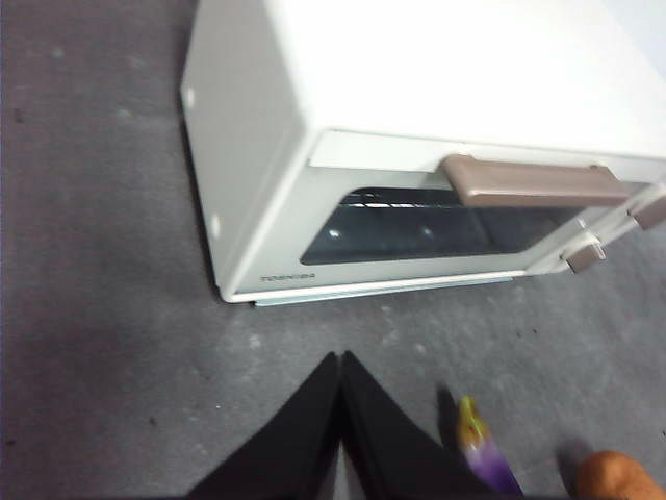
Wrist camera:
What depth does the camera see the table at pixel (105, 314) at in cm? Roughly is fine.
32
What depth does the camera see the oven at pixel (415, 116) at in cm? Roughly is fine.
22
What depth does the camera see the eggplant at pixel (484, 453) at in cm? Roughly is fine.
36
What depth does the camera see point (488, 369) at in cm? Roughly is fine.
43
